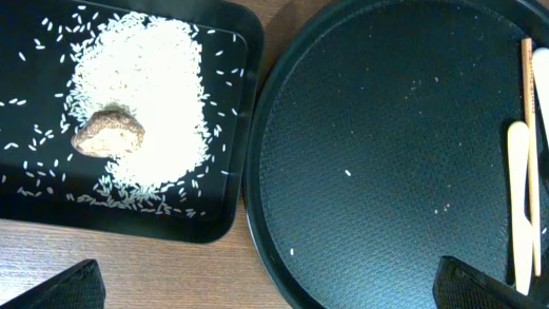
> Distance from pixel (199, 3) to pixel (66, 81) (cm)? Round it. Say it as you would aloud.
thirteen centimetres
> Can you tell how far pixel (200, 199) is from the camera (cm)? Round it. Say it as you would aloud.
thirty centimetres
> Would you say pixel (403, 130) or pixel (66, 81) is farther from the camera?
pixel (403, 130)
> Along the viewing direction, how far away is pixel (199, 3) (cm)? Round it. Say it as you would aloud.
twenty-seven centimetres
> Q: distance between pixel (200, 199) and pixel (403, 130) (cm)? Round it. Say it as you would aloud.
twenty centimetres
> Would you say pixel (496, 122) lies more than 20 centimetres from where the camera is? Answer yes or no.
yes
> Calculate the distance from pixel (496, 122) to pixel (223, 262). [cm] Round it. Say it as you would aloud.
thirty centimetres
> Say the depth of pixel (223, 262). [cm] Round it. Say it as you would aloud.
thirty-one centimetres
